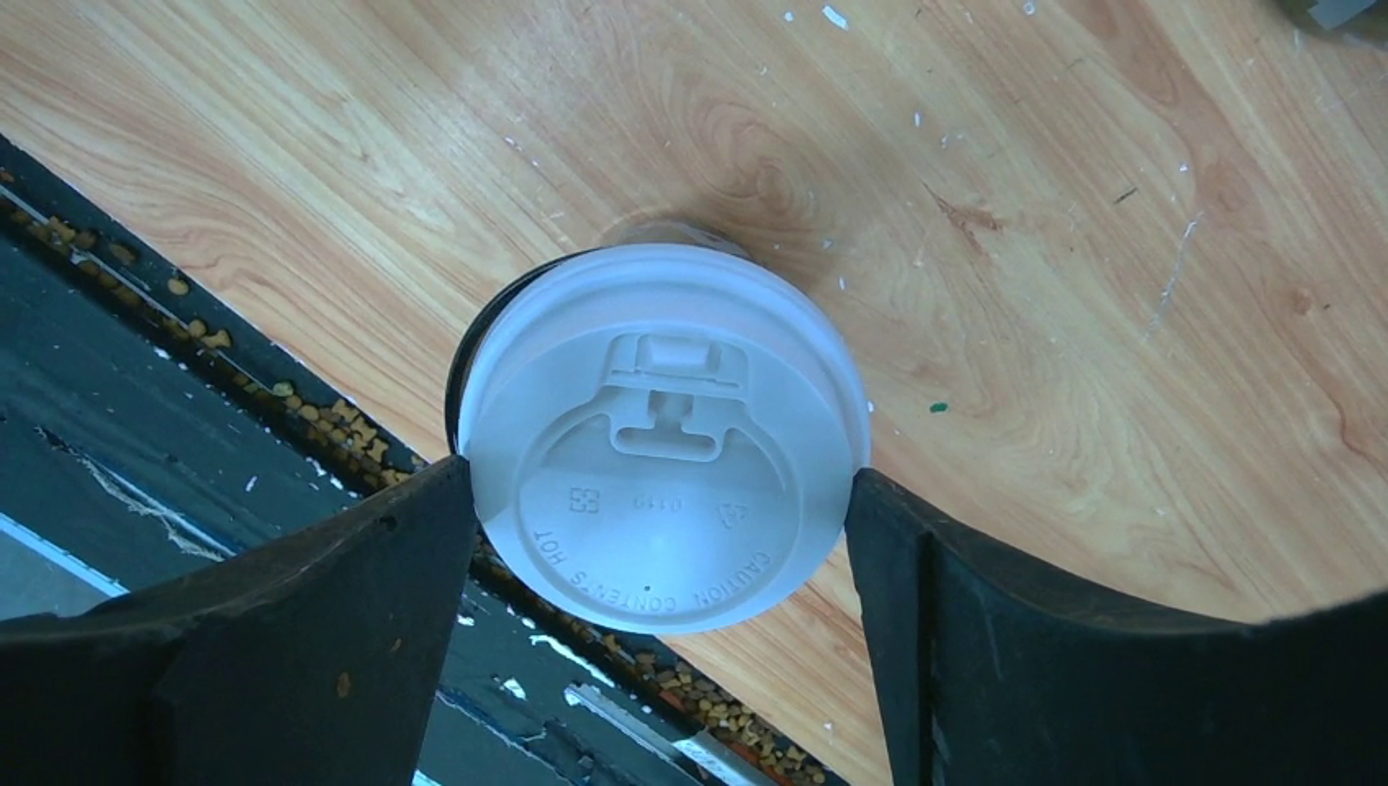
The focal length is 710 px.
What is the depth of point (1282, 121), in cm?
20.5
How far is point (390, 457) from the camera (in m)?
0.297
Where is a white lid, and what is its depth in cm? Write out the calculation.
Location: (666, 429)
Edge pixels: (473, 364), (846, 511)
Size in pixels = sqrt((846 - 473)^2 + (511 - 364)^2) = 401 px
True size: about 8.0 cm
Depth = focal length * true size / size in pixels = 710 * 8.0 / 401 = 14.2 cm
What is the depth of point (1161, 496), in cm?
26.1
